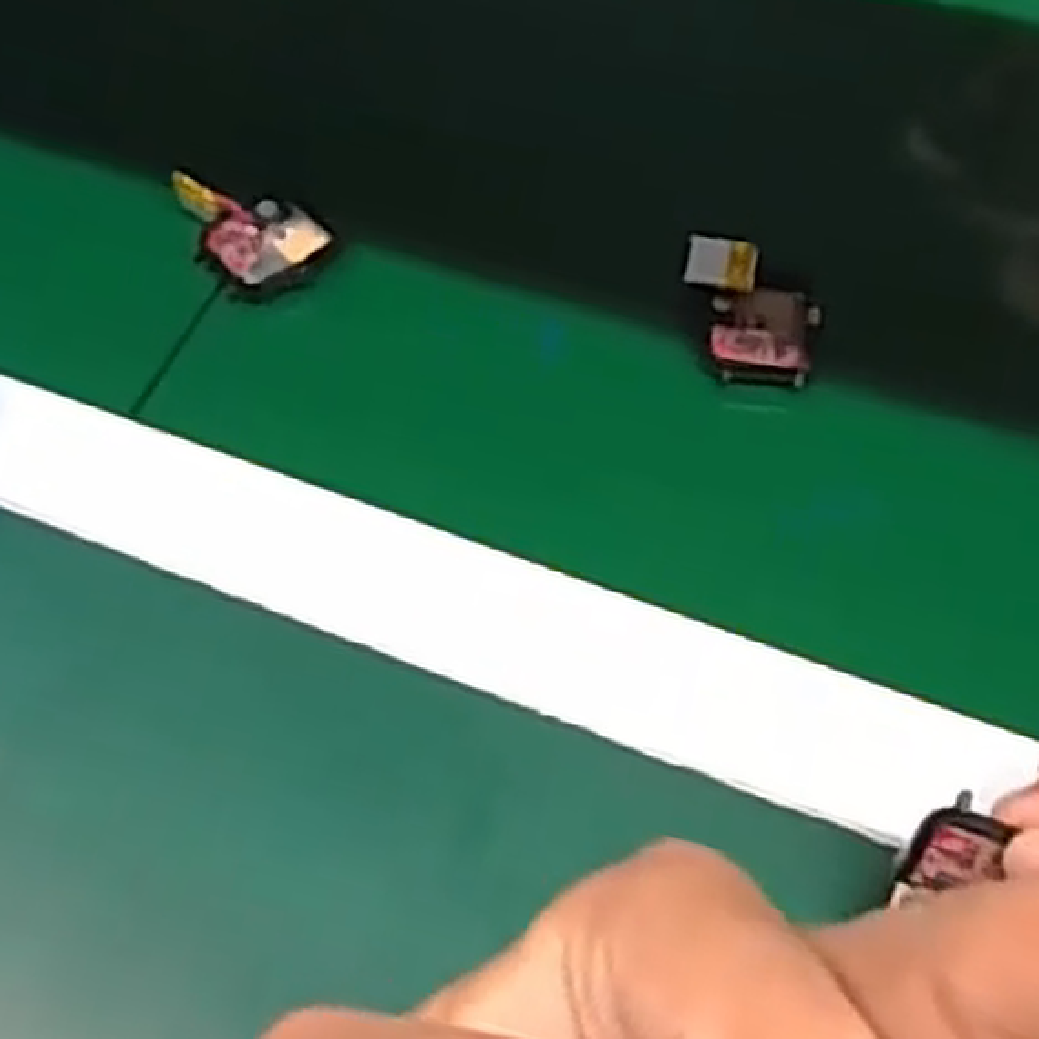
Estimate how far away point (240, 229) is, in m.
0.478
